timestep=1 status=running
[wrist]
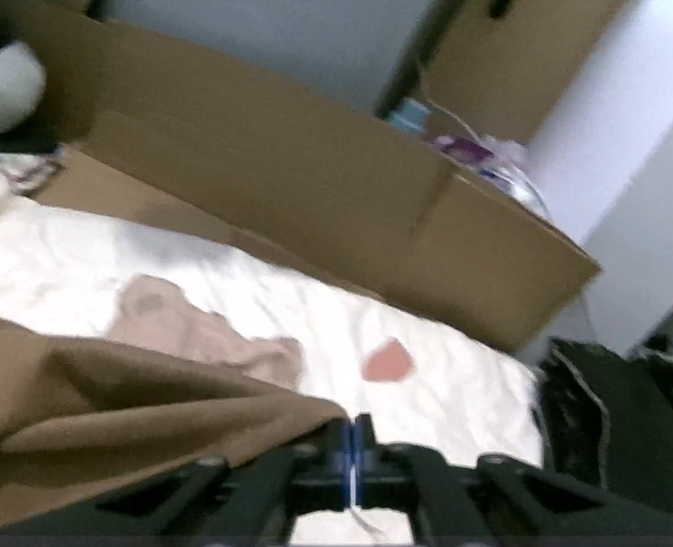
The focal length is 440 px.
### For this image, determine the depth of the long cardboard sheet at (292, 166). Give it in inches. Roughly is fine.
~22 inches.

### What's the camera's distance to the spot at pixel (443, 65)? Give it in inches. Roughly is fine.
~28 inches.

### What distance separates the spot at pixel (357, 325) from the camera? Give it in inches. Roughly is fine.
~22 inches.

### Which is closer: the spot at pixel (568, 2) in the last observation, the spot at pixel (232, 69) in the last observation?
The spot at pixel (232, 69) in the last observation.

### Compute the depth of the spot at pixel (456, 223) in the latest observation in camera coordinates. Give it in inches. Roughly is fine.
~20 inches.

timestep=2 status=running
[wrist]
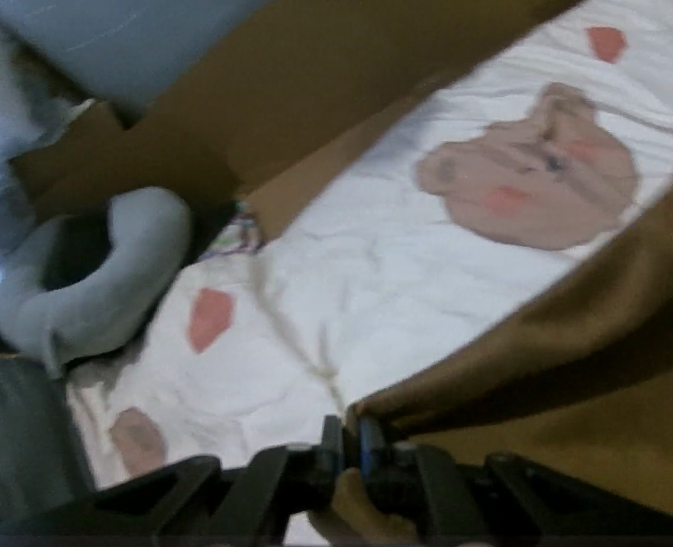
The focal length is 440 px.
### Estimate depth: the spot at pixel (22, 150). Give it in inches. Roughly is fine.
~19 inches.

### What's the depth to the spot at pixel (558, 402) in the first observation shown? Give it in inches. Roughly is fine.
~20 inches.

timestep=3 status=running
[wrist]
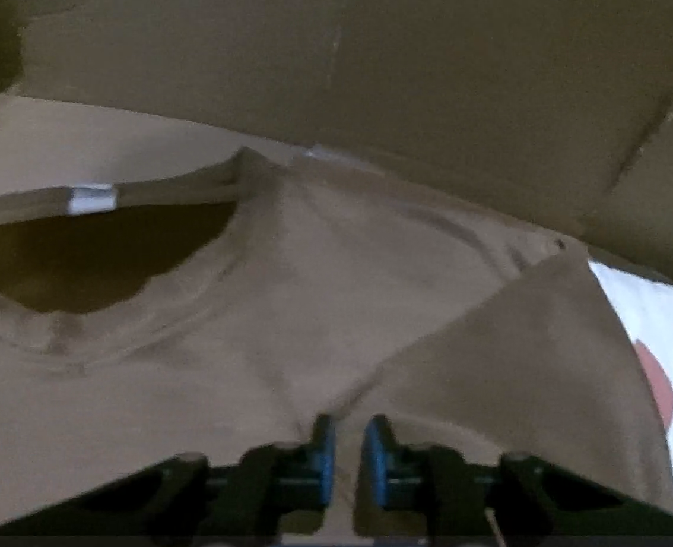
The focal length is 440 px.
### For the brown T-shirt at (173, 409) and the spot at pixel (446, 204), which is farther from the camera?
The spot at pixel (446, 204).

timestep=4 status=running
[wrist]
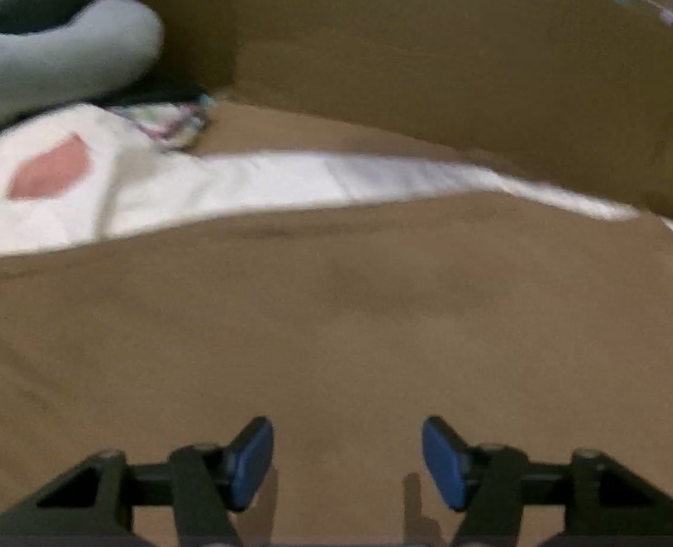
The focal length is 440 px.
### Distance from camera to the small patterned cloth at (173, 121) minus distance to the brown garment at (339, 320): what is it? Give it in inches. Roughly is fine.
~6 inches.

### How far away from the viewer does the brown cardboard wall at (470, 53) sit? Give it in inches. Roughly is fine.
~16 inches.

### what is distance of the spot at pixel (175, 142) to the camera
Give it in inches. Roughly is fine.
~16 inches.

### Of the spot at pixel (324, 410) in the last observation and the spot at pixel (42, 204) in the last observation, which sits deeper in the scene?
The spot at pixel (42, 204) in the last observation.

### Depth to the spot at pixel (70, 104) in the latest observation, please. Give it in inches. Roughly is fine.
~13 inches.

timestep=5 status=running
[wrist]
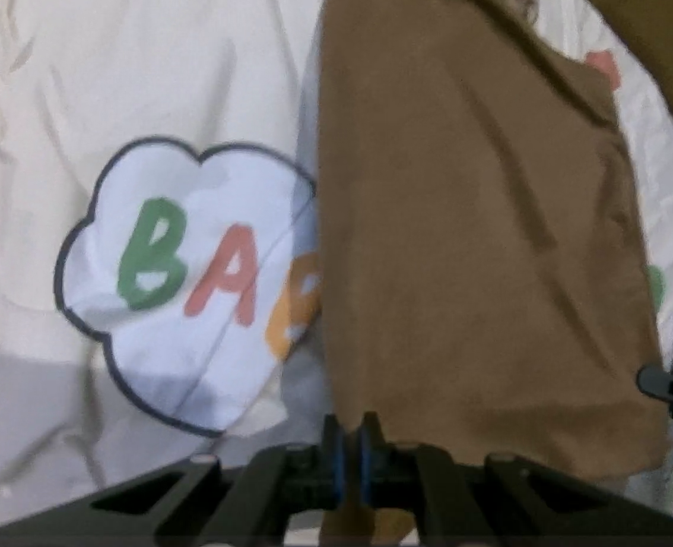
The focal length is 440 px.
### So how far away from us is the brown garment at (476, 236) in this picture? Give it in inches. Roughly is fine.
~9 inches.

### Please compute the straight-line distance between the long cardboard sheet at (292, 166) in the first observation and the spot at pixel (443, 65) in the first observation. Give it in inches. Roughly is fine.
~15 inches.

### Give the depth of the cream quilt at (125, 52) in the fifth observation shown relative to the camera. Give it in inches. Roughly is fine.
~7 inches.

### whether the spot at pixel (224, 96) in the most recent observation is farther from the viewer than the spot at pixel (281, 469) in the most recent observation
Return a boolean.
True

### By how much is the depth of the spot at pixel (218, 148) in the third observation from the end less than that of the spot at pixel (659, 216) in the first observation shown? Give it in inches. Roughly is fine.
7 inches.

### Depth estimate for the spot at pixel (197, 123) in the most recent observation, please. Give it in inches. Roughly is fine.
~8 inches.

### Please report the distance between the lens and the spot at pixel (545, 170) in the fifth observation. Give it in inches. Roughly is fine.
~11 inches.

